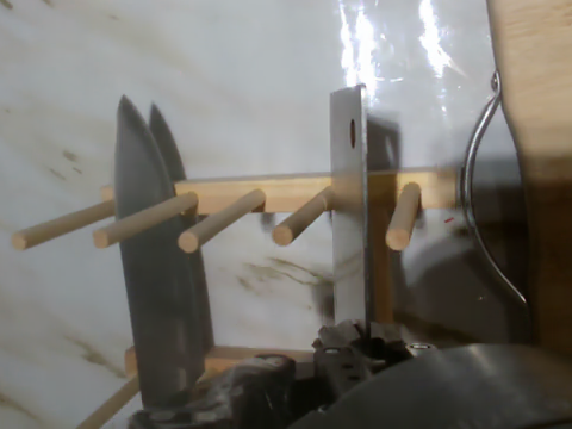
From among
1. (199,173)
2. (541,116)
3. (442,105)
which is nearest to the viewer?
(541,116)

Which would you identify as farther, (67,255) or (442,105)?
(67,255)

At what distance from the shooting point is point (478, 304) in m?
0.305

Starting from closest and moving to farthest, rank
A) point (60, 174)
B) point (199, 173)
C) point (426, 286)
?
1. point (426, 286)
2. point (199, 173)
3. point (60, 174)

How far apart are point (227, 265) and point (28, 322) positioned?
0.546 feet

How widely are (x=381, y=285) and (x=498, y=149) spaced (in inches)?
3.71

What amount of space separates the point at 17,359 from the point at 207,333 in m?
0.160

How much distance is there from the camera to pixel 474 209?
0.966 ft

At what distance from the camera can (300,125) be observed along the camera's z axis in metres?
0.310

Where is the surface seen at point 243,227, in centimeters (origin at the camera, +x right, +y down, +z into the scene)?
(-2.6, 0.8, 33.2)

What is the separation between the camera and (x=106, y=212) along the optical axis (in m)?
0.314

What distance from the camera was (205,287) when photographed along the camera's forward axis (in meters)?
0.347

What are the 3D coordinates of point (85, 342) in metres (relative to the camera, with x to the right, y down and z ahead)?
(-0.143, 0.091, 0.380)

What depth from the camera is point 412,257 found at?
0.309 metres

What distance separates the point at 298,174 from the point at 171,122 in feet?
0.283

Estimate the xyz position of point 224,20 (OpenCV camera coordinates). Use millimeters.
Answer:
(-35, -111, 310)

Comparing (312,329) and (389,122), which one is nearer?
(389,122)

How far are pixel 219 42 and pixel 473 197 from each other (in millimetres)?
167

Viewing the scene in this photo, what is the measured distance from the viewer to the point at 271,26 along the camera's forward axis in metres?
0.304

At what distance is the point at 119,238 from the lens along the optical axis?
0.242 meters

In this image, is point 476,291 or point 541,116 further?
point 476,291

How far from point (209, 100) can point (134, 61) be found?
0.054 metres

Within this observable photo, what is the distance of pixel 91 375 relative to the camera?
15.15 inches
